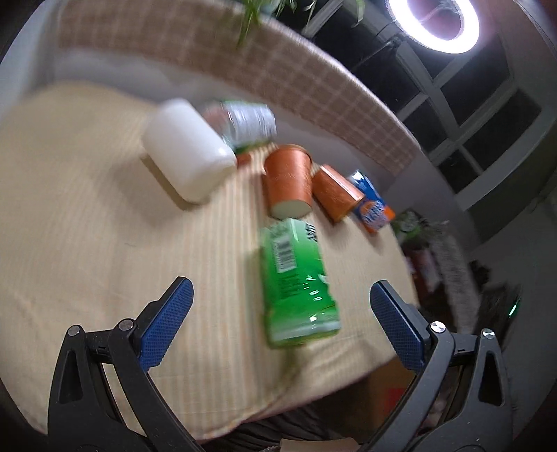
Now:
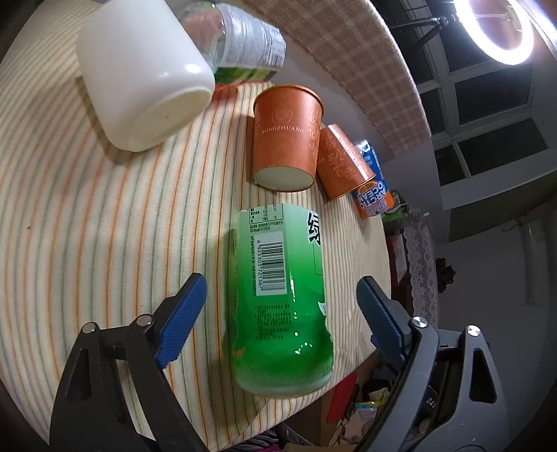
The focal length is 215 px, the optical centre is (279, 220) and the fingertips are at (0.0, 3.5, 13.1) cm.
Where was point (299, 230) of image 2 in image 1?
[300, 233]
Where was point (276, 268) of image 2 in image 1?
[288, 255]
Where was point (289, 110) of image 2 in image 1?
[285, 163]
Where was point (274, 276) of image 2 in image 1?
[287, 259]
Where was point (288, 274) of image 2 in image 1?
[296, 258]
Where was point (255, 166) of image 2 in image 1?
[271, 205]
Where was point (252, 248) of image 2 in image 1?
[272, 247]
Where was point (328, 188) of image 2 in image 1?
[332, 215]
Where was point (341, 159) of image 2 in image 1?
[334, 189]
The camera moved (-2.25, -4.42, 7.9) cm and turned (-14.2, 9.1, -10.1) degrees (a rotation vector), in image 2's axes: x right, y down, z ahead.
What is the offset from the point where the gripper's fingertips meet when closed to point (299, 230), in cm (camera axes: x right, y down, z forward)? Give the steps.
Same point in image 1: (300, 233)
Lens distortion: small
Corrected for the turn = (300, 233) rotated by (14.2, -9.1, 10.1) degrees = (268, 180)
Shift in y = 180 − 230 = -50 px
Pixels from centre = 180 − 220 = -40 px
Depth = (focal length × move down − pixels from centre × move ahead) / shift = (215 × (-4.42) − (-40) × 7.9) / (-50) = (-950.3 − (-316)) / (-50) = -634.3 / (-50) = 12.7 cm
Right of the camera = (x − centre x) × depth / focal length = (299 − 279) × 12.7 / 215 = 1.2 cm
Down from the camera = (y − centre y) × depth / focal length = (230 − 220) × 12.7 / 215 = 0.6 cm
From the fingertips = (right, down, depth) − fingertips = (1.2, 0.6, 12.7) − (0.0, 3.5, 13.1) = (1.2, -2.9, -0.4) cm
Between the fingers? no
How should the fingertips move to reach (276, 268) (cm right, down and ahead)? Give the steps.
Same point in image 1: (288, 255)
Lens distortion: small
Corrected for the turn = (288, 255) rotated by (14.2, -9.1, 10.1) degrees = (252, 200)
Shift in y = 200 − 268 = -68 px
Pixels from centre = 200 − 220 = -20 px
Depth = (focal length × move down − pixels from centre × move ahead) / shift = (215 × (-4.42) − (-20) × 7.9) / (-68) = (-950.3 − (-158)) / (-68) = -792.3 / (-68) = 11.7 cm
Right of the camera = (x − centre x) × depth / focal length = (276 − 279) × 11.7 / 215 = -0.2 cm
Down from the camera = (y − centre y) × depth / focal length = (268 − 220) × 11.7 / 215 = 2.6 cm
From the fingertips = (right, down, depth) − fingertips = (-0.2, 2.6, 11.7) − (0.0, 3.5, 13.1) = (-0.2, -0.9, -1.4) cm
Between the fingers? maybe
